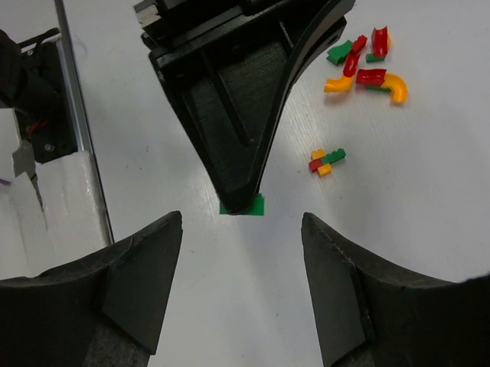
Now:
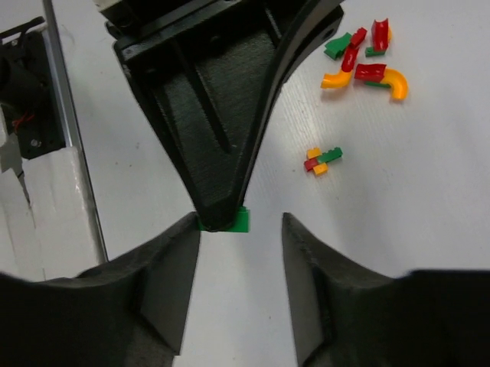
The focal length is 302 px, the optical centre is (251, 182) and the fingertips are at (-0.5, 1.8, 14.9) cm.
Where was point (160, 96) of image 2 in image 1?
[187, 97]
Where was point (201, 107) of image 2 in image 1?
[223, 106]
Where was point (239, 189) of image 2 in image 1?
[256, 177]
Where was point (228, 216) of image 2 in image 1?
[247, 201]
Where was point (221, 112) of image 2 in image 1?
[240, 111]
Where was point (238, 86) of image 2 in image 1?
[255, 88]
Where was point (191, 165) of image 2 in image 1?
[215, 157]
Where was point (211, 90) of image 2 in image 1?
[232, 92]
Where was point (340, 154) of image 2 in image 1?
[343, 155]
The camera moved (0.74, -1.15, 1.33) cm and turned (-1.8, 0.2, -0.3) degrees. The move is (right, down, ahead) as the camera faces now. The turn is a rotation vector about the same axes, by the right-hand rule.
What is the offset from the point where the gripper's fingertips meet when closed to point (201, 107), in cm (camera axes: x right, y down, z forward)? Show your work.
In image 1: (223, 106)
Lens distortion: small
With the camera's turn undone = (223, 106) rotated by (1.8, -0.2, 0.3) degrees = (222, 96)
Disparity in x = 222 − 201 = 21 px
Pixels from centre = 222 − 251 = -29 px
Depth = (focal length × move right − pixels from centre × move ahead) ÷ disparity = (302 × 0.74 − (-29) × 1.33) ÷ 21 = (223.48 − (-38.57)) ÷ 21 = 262.05 ÷ 21 = 12.5 cm
Right of the camera = (x − centre x) × depth ÷ focal length = (201 − 251) × 12.5 ÷ 302 = -2.1 cm
Down from the camera = (y − centre y) × depth ÷ focal length = (107 − 182) × 12.5 ÷ 302 = -3.1 cm
Offset = (right, down, depth) − fingertips = (-2.1, -3.1, 12.5) − (-0.5, 1.8, 14.9) = (-1.6, -4.9, -2.4) cm
If I closed now, would that point be between the fingertips? no
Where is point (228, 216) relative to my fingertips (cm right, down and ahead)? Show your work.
In image 1: (247, 201)
Lens distortion: small
With the camera's turn undone = (247, 201) rotated by (1.8, -0.2, 0.3) degrees = (246, 191)
Disparity in y = 191 − 216 = -25 px
Pixels from centre = 191 − 182 = 9 px
Depth = (focal length × move down − pixels from centre × move ahead) ÷ disparity = (302 × (-1.15) − 9 × 1.33) ÷ (-25) = (-347.3 − 11.97) ÷ (-25) = -359.27 ÷ (-25) = 14.4 cm
Right of the camera = (x − centre x) × depth ÷ focal length = (228 − 251) × 14.4 ÷ 302 = -1.1 cm
Down from the camera = (y − centre y) × depth ÷ focal length = (216 − 182) × 14.4 ÷ 302 = 1.6 cm
Offset = (right, down, depth) − fingertips = (-1.1, 1.6, 14.4) − (-0.5, 1.8, 14.9) = (-0.6, -0.2, -0.5) cm
If I closed now, would that point be between the fingertips? yes
